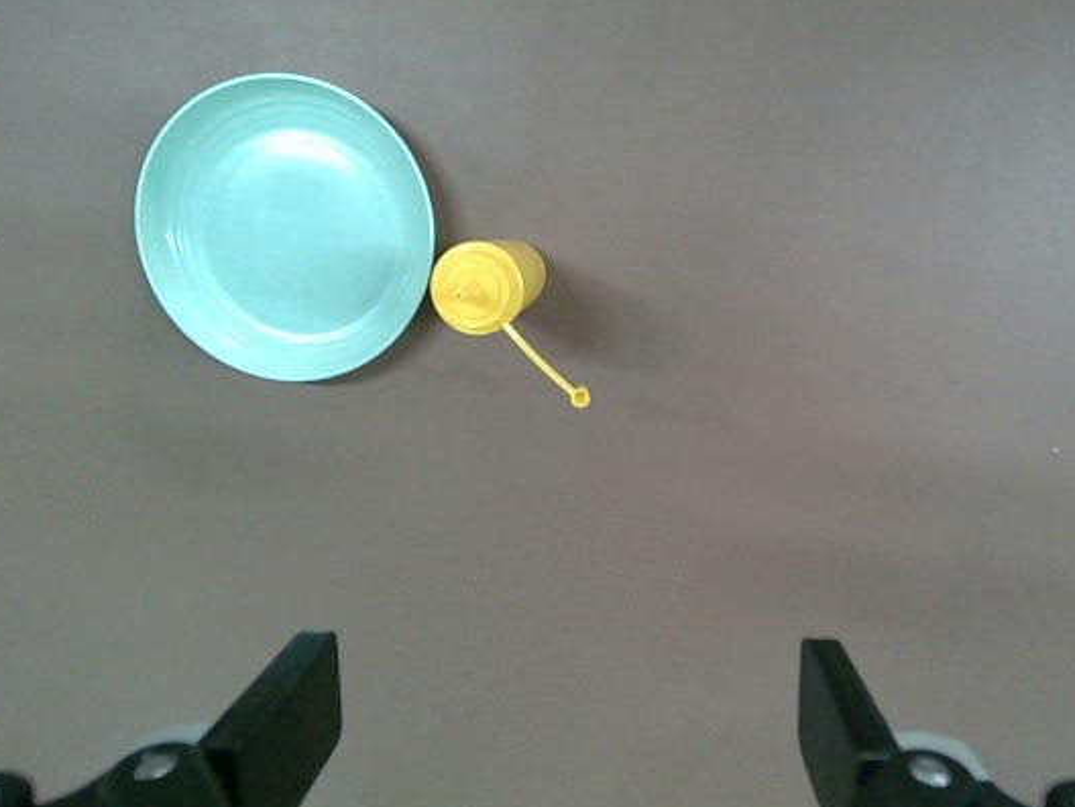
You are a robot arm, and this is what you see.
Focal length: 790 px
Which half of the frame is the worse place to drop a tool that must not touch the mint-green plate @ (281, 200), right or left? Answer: Left.
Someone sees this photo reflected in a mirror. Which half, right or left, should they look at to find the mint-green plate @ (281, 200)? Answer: Right.
